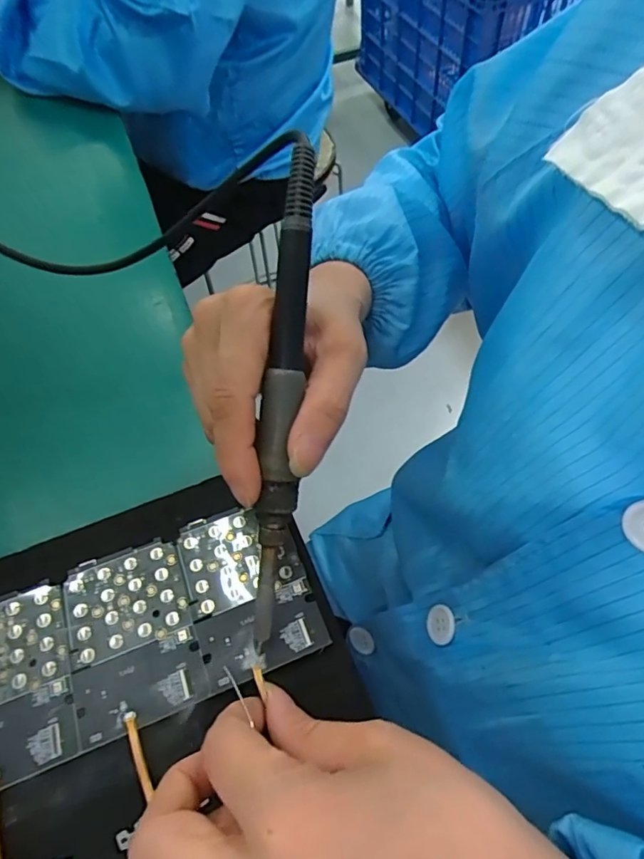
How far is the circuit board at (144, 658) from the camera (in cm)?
23.2
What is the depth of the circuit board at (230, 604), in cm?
24.3
